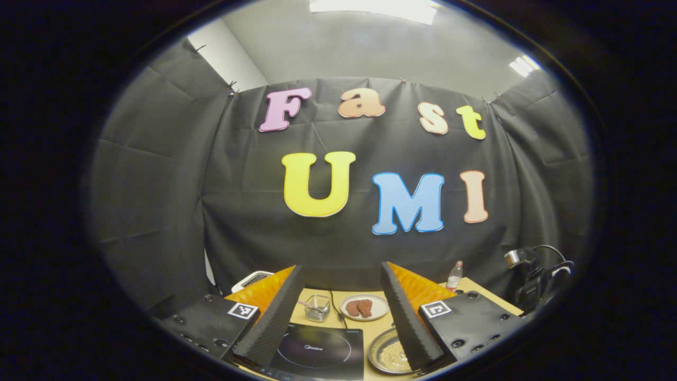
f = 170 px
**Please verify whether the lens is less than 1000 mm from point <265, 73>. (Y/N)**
N.

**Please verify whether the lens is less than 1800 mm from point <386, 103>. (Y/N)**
Y.

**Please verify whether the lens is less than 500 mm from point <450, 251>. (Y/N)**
N.

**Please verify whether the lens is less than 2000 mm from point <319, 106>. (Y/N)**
Y.

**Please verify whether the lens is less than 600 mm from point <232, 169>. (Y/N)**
N.

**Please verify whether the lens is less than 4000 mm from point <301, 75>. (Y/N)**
Y.

